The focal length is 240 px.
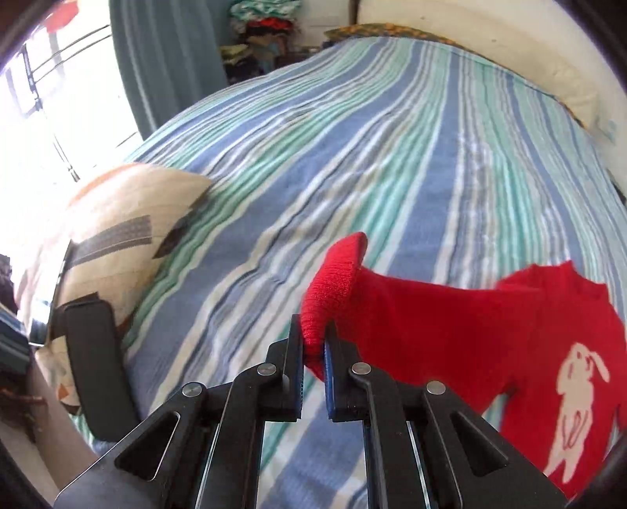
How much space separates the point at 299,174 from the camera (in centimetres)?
35.0

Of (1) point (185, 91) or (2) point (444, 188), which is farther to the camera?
(1) point (185, 91)

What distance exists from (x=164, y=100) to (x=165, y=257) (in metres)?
1.289

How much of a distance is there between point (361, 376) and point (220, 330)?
18.7 cm

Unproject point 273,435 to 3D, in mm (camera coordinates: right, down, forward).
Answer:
(-33, 153, 166)

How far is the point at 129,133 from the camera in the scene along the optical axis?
1.016m

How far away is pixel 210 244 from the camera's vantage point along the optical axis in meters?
0.285

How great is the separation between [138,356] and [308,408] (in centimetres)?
19.5

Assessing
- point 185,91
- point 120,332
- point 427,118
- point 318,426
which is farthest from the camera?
point 185,91

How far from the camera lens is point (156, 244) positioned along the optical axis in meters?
0.250

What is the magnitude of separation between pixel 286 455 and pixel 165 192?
0.330 m

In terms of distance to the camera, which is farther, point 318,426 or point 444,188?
point 444,188

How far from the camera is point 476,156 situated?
0.381 meters

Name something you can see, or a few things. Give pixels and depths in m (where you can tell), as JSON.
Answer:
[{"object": "patterned cushion", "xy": [118, 226], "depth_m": 0.232}, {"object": "curtain", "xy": [169, 58]}]

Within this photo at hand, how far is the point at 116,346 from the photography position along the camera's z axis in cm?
18.2

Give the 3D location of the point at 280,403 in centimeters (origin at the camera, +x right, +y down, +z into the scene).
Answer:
(-0.9, 4.4, 6.4)

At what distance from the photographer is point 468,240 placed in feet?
0.863

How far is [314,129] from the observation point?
1.408 ft
